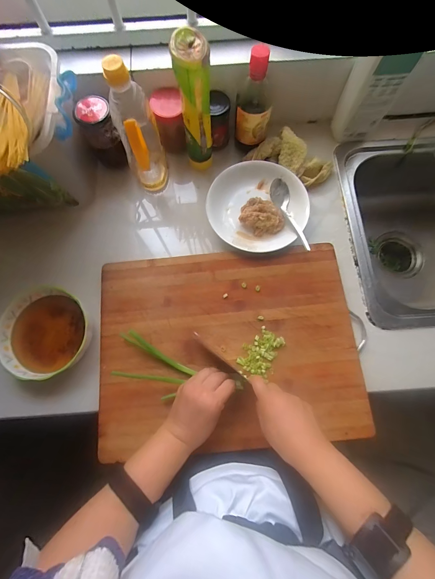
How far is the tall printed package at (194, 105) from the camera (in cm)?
45.4
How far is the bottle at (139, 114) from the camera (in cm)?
45.6
